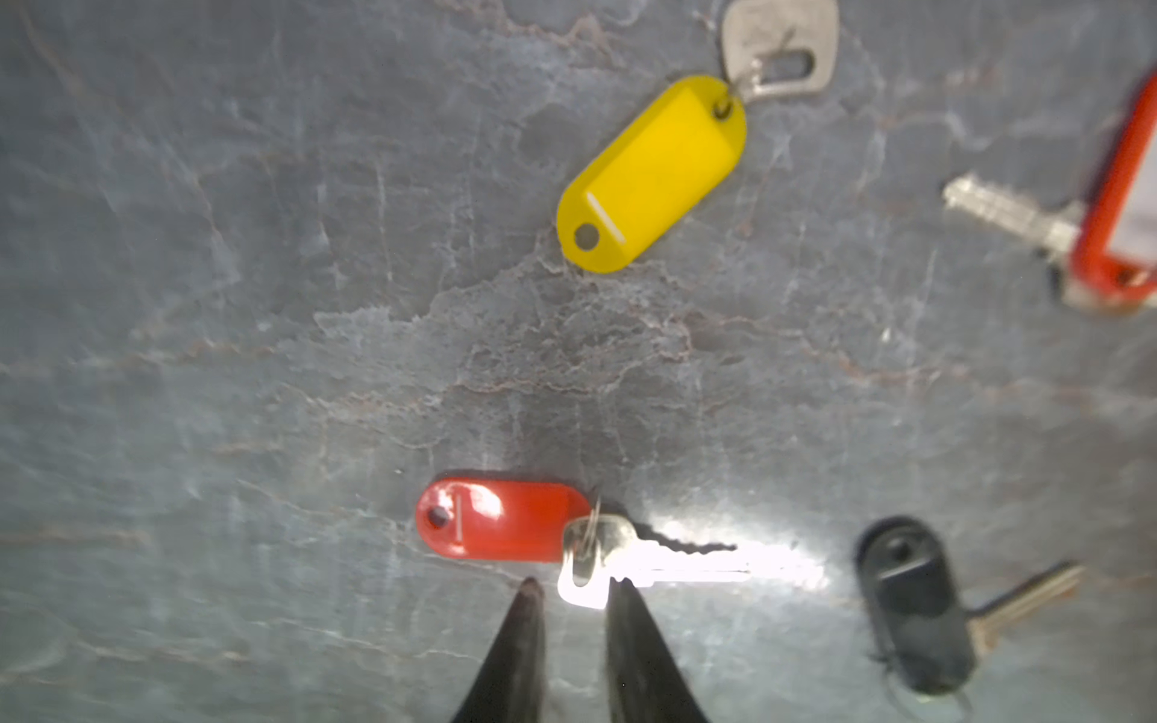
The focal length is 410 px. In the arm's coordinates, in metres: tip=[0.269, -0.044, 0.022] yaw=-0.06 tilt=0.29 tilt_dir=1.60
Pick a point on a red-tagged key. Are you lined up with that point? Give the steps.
Red-tagged key: pixel (479, 518)
Going straight down, the gripper lands at: (576, 550)
Gap right in the image ≈ -0.027 m
Gap up in the image ≈ 0.008 m
Image right, in the arm's axes = (cos(yaw), sin(yaw)) = (cos(-0.06), sin(-0.06)) = (0.998, -0.060)
Image up, in the arm's axes = (-sin(yaw), cos(yaw)) = (0.060, 0.998)
Move = gap right × image right + gap up × image up = -0.027 × (0.998, -0.060) + 0.008 × (0.060, 0.998) = (-0.026, 0.010) m
Target = tip + move = (0.269, -0.044) + (-0.026, 0.010) = (0.243, -0.034) m
Distance to move = √((-0.026)² + 0.010²) = 0.028 m
Lined up (within 0.02 m)? 0.028 ≥ 0.02, so no
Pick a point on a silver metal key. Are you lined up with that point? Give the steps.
Silver metal key: pixel (620, 555)
Going straight down, the gripper lands at: (576, 550)
Gap right in the image ≈ 0.012 m
Gap up in the image ≈ -0.001 m
Image right, in the arm's axes = (cos(yaw), sin(yaw)) = (cos(-0.06), sin(-0.06)) = (0.998, -0.060)
Image up, in the arm's axes = (-sin(yaw), cos(yaw)) = (0.060, 0.998)
Move = gap right × image right + gap up × image up = 0.012 × (0.998, -0.060) + (-0.001) × (0.060, 0.998) = (0.012, -0.002) m
Target = tip + move = (0.269, -0.044) + (0.012, -0.002) = (0.281, -0.046) m
Distance to move = √(0.012² + (-0.002)²) = 0.012 m
Lined up (within 0.02 m)? 0.012 < 0.02, so yes
